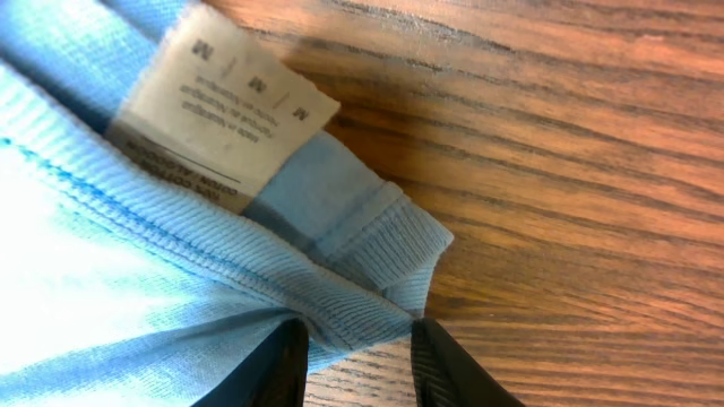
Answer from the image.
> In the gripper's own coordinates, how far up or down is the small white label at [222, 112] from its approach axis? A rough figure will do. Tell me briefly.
Move the gripper 0.05 meters up.
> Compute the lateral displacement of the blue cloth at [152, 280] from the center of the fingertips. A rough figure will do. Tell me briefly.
That's 0.05 meters to the left.
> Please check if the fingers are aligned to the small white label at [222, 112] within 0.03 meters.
No.
